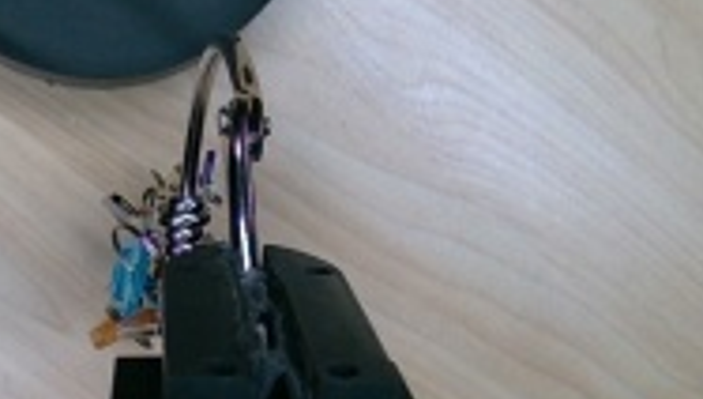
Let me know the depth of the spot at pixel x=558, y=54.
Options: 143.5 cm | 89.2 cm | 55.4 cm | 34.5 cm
34.5 cm
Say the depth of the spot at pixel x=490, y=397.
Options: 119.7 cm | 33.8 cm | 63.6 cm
33.8 cm
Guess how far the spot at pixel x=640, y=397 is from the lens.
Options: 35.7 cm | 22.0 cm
35.7 cm
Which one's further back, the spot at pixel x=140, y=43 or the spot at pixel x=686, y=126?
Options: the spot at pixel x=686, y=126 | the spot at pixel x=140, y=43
the spot at pixel x=686, y=126
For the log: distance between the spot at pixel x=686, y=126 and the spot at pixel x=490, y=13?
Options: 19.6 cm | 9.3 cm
9.3 cm
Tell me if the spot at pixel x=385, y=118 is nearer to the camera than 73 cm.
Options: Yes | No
Yes
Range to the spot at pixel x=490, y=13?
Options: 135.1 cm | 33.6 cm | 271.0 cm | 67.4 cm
33.6 cm
